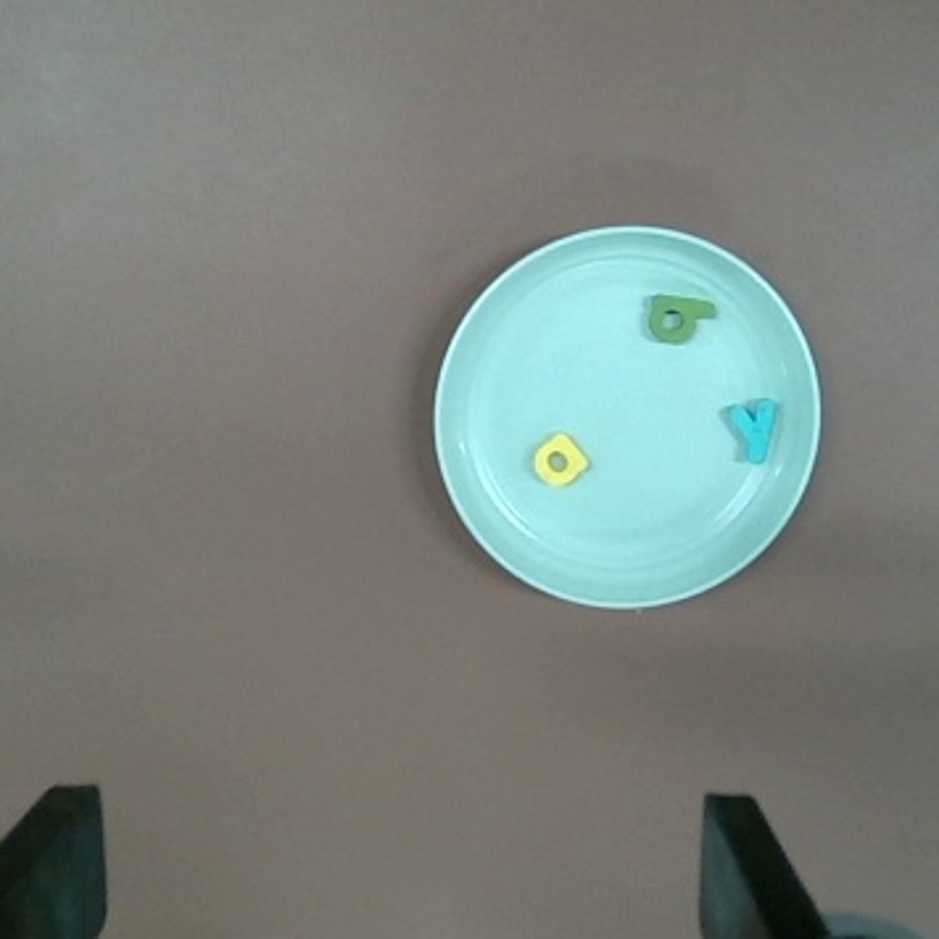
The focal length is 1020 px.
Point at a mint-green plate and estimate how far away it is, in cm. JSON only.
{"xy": [668, 513], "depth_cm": 55.3}
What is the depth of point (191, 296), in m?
0.543
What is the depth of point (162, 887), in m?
0.600
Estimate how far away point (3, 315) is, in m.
0.546
